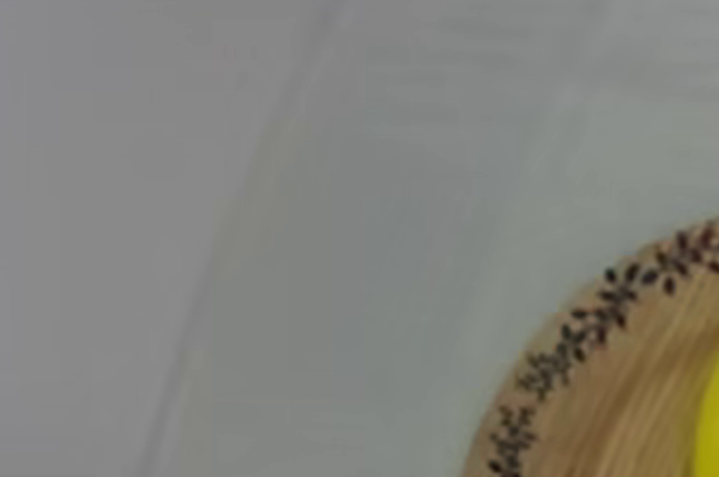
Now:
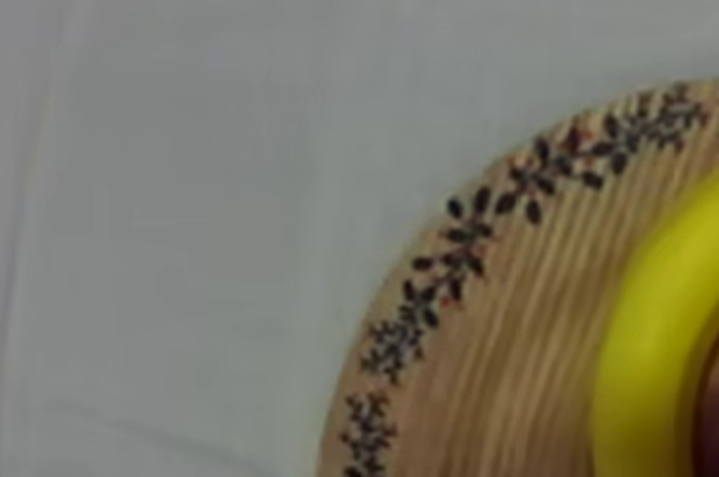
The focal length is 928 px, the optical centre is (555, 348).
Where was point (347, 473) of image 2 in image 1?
[490, 465]
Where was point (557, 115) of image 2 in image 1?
[695, 218]
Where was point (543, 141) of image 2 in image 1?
[683, 236]
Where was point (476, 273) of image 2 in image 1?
[619, 325]
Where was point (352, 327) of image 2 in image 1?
[511, 357]
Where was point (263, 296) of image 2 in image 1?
[444, 327]
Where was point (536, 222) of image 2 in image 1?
[670, 294]
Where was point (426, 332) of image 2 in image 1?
[574, 365]
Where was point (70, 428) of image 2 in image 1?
[248, 412]
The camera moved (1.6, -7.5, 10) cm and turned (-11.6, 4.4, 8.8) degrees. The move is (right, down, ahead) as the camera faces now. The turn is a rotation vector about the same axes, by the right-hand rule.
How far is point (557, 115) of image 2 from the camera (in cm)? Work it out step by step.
Same point in image 1: (695, 218)
Lens distortion: small
Corrected for the turn = (695, 218) rotated by (11.6, -4.4, -8.8) degrees = (591, 5)
Shift in y = 5 - 115 = -110 px
Pixels from centre = 5 - 348 = -343 px
Depth = (focal length * move down - pixels from centre * move ahead) / shift = (928 * (-7.5) - (-343) * 10) / (-110) = (-6960 - (-3430)) / (-110) = -3530 / (-110) = 32.1 cm
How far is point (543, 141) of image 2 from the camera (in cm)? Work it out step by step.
Same point in image 1: (683, 236)
Lens distortion: small
Corrected for the turn = (683, 236) rotated by (11.6, -4.4, -8.8) degrees = (581, 26)
Shift in y = 26 - 141 = -115 px
Pixels from centre = 26 - 348 = -322 px
Depth = (focal length * move down - pixels from centre * move ahead) / shift = (928 * (-7.5) - (-322) * 10) / (-115) = (-6960 - (-3220)) / (-115) = -3740 / (-115) = 32.5 cm
